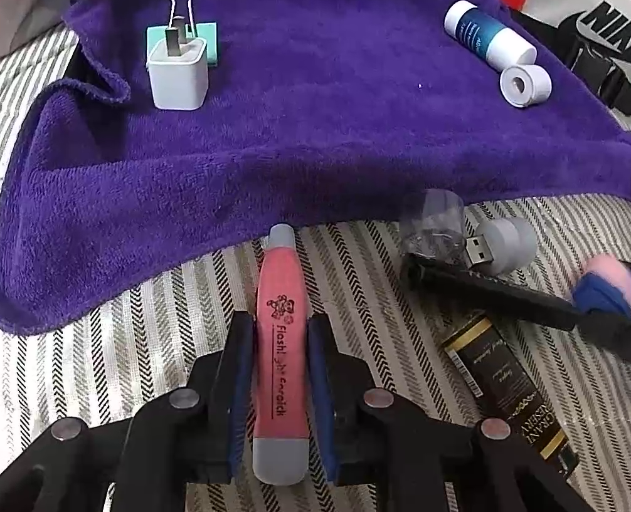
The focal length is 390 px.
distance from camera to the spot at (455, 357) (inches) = 5.1
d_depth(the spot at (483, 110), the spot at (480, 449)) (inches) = 5.9
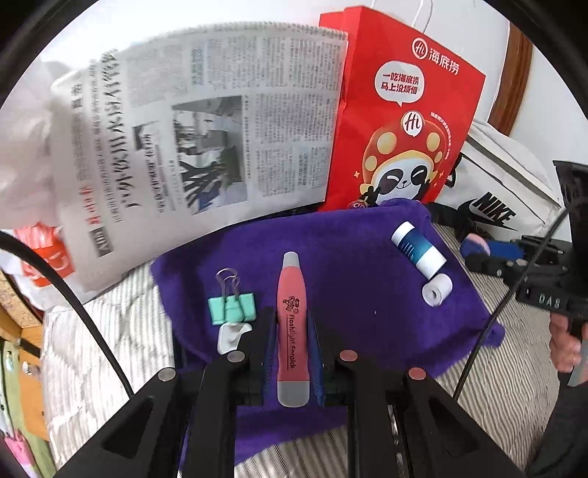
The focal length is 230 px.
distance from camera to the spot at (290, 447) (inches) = 5.6
